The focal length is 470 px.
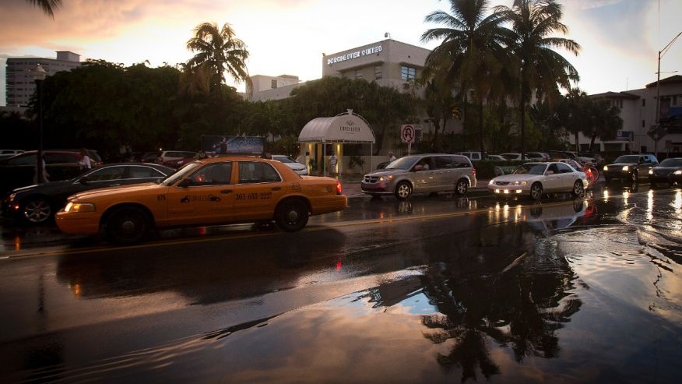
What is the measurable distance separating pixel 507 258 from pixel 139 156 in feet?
118

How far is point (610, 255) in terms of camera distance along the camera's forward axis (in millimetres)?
7984

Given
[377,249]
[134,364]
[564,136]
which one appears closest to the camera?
[134,364]

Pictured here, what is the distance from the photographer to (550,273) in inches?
267

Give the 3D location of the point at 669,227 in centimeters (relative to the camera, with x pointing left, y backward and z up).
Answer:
(-768, -1104, -84)

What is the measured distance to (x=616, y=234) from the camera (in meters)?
10.2

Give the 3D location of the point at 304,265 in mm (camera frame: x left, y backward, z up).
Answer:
(571, -7281, -1130)

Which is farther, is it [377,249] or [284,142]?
[284,142]

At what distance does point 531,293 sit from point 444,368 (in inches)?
99.5

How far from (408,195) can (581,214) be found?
19.9 feet

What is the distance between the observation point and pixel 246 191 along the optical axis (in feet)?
31.0

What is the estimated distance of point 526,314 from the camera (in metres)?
5.11

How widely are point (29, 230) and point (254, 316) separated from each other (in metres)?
8.44

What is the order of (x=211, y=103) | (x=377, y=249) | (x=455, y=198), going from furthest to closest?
(x=211, y=103) > (x=455, y=198) > (x=377, y=249)

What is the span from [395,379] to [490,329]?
4.89 ft

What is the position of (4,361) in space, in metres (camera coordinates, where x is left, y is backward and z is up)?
(2.81, -3.93, -1.41)

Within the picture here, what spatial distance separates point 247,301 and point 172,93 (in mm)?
35315

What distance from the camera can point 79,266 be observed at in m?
7.10

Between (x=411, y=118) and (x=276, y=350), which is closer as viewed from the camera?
(x=276, y=350)

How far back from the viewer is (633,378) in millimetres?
3660

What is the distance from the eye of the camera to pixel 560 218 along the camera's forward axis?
495 inches

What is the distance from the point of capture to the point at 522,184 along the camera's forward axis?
1706cm
